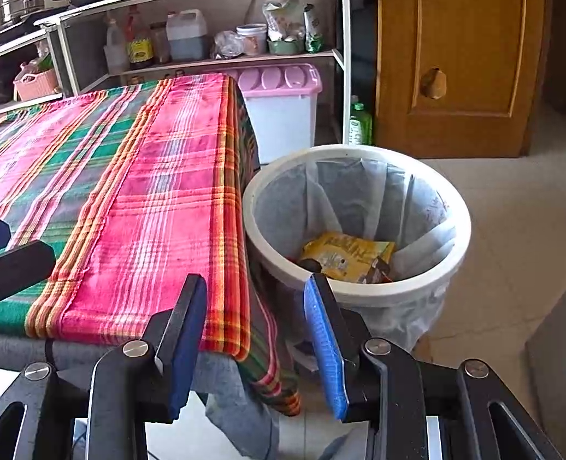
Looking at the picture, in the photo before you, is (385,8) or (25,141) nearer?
(25,141)

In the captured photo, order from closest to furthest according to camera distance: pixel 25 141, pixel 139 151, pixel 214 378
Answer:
pixel 214 378, pixel 139 151, pixel 25 141

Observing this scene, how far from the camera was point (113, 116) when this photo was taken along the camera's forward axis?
46.4 centimetres

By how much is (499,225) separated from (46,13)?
1876mm

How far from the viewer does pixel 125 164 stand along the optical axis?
13.28 inches

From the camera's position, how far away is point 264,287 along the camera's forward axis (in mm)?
300

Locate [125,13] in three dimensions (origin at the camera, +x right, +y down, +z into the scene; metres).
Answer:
(-0.643, -0.893, 1.073)

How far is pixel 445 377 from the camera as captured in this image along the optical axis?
0.075 metres

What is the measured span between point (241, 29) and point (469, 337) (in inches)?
51.34

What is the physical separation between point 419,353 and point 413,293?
52.5 cm

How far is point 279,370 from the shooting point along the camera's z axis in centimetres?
24.5

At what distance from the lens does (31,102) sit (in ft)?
3.282

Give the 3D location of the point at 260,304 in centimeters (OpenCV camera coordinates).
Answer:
(-1.6, 5.6, 25.0)

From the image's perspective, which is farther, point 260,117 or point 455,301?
point 260,117

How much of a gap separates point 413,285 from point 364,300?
0.043 meters

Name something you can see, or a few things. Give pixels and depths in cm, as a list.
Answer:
- yellow snack wrapper (346, 255): 42.5 cm
- white trash bin (463, 227): 30.4 cm
- pink-lidded storage box (283, 107): 110.5 cm

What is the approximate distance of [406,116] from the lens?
1170 millimetres

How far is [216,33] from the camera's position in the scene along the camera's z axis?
1257mm
